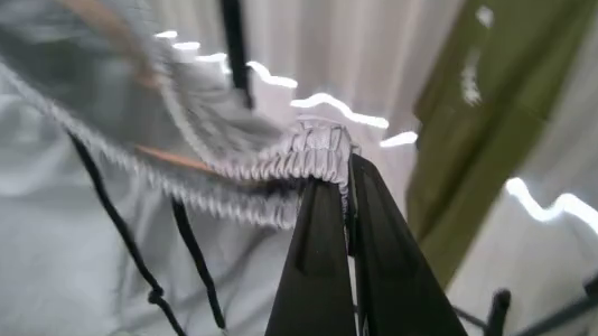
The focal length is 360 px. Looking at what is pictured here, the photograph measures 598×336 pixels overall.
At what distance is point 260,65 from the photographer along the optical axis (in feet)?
5.421

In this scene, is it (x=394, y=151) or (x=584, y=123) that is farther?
(x=394, y=151)

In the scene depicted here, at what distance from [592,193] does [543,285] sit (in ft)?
1.224

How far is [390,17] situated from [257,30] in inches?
23.82

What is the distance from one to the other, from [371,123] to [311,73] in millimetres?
320

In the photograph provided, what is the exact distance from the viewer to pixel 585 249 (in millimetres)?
1166

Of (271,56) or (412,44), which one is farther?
(271,56)

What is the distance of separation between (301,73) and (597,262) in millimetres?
1254

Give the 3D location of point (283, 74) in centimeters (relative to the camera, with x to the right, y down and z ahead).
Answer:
(-6.6, -41.5, 160.8)

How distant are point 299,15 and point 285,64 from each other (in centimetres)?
27.2

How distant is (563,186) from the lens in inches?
46.10

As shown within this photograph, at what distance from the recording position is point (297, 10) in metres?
1.321

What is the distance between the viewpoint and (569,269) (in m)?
1.126

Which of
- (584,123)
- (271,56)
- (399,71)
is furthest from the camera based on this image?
(271,56)

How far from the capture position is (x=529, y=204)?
1.239 meters

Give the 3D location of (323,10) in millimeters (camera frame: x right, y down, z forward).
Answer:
(86, -563, 1292)

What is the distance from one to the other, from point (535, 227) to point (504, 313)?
0.386m

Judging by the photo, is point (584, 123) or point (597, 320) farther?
point (584, 123)

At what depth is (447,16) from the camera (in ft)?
3.391

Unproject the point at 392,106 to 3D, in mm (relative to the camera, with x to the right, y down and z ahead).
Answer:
(353, -231, 1356)

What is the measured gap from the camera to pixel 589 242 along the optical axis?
46.56 inches

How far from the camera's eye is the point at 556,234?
1.203 m

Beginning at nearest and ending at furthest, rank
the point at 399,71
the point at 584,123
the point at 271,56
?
the point at 584,123, the point at 399,71, the point at 271,56
